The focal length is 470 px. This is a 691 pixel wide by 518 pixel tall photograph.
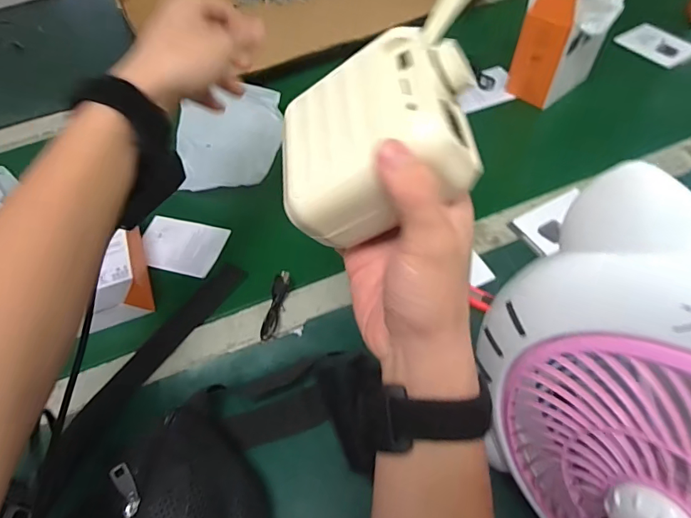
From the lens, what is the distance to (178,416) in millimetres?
366

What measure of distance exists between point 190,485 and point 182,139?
0.410m

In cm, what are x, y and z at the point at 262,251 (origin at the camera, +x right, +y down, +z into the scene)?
(-9.4, -0.9, 52.4)

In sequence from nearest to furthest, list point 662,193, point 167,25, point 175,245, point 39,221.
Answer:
point 662,193 < point 39,221 < point 167,25 < point 175,245

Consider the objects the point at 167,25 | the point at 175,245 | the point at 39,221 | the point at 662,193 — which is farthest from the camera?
the point at 175,245

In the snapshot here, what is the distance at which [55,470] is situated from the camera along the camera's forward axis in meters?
0.368

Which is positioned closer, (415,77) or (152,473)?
(415,77)

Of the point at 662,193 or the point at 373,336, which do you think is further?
the point at 373,336

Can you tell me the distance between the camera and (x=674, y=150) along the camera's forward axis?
603 millimetres

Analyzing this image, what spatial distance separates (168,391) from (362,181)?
0.300 metres

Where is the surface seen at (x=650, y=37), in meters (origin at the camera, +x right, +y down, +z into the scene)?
(0.456, -0.333, 0.758)

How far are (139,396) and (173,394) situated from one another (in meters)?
0.033

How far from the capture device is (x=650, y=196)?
22.2 cm

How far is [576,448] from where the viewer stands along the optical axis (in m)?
0.270

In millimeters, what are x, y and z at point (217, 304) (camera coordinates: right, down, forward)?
(-134, 47, 480)

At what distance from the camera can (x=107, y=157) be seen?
0.272 metres

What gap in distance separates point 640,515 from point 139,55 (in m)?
0.374

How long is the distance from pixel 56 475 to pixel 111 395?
7.5cm

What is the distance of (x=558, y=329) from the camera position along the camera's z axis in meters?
0.263

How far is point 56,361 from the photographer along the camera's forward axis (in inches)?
9.80

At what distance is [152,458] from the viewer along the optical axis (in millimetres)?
340

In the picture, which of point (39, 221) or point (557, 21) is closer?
point (39, 221)

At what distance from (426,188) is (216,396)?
0.286 m
